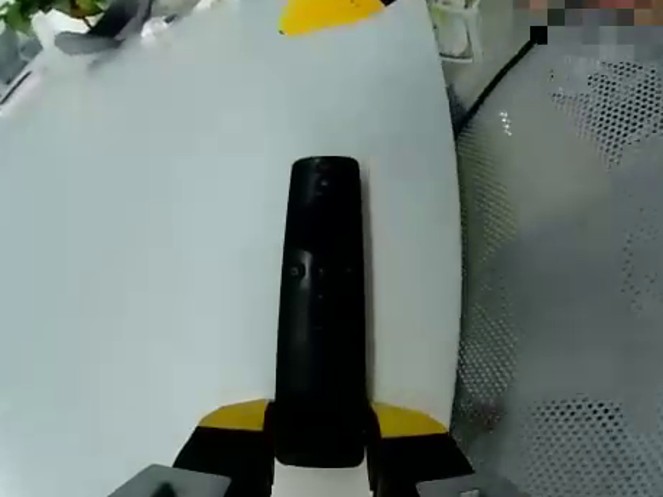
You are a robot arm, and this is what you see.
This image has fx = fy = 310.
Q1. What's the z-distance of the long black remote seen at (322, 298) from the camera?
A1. Looks like 12.4 centimetres.

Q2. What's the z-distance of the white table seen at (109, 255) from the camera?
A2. Looks like 15.6 centimetres.

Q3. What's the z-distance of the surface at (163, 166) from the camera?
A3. Looks like 18.2 centimetres.

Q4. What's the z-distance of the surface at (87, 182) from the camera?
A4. Looks like 18.3 centimetres.

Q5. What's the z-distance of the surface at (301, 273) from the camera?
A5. Looks like 12.9 centimetres.

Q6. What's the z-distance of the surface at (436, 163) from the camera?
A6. Looks like 17.1 centimetres.

